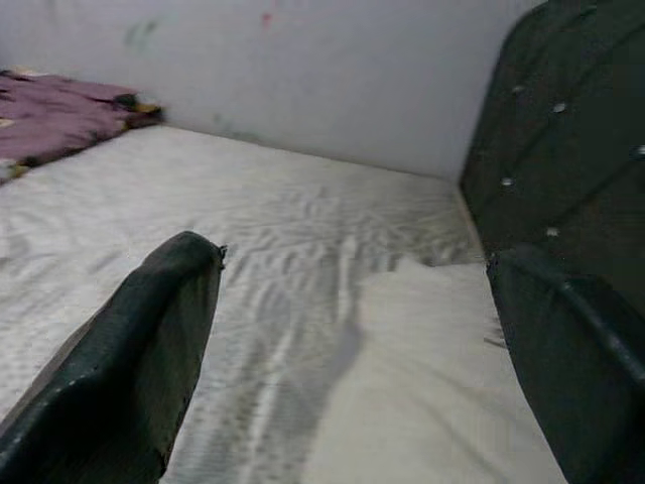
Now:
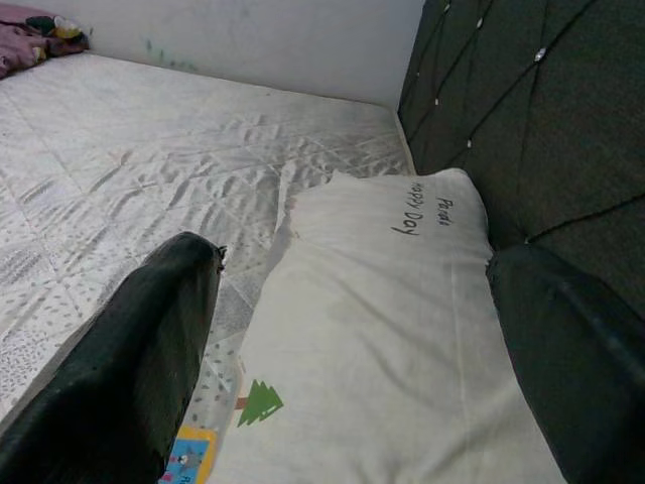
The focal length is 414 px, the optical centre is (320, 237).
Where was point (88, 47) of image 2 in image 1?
[163, 120]
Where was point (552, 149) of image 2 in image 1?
out of view
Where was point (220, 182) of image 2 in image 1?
[280, 257]
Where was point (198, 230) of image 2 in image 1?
[256, 312]
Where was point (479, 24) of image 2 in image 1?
[561, 109]
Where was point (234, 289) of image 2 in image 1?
[294, 385]
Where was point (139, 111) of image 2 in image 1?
[205, 181]
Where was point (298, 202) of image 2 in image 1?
[368, 291]
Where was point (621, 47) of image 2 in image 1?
out of view
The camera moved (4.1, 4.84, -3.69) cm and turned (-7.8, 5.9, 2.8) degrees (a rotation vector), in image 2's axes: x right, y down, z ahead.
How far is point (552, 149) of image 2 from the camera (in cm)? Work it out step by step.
In image 1: out of view, so can't triangulate
Depth ≈ 47.1 cm
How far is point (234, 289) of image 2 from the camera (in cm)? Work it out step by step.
In image 1: (294, 385)
Lens distortion: small
With the camera's turn undone = (294, 385) rotated by (7.8, -5.9, -2.8) degrees = (258, 327)
Parallax in y = 327 - 289 = 38 px
Pixels from centre = 327 - 237 = 90 px
Depth = (focal length · move down - pixels from centre · move ahead) / parallax = (414 · 4.84 - 90 · (-3.69)) / 38 = (2003.76 - (-332.1)) / 38 = 2335.86 / 38 = 61.5 cm
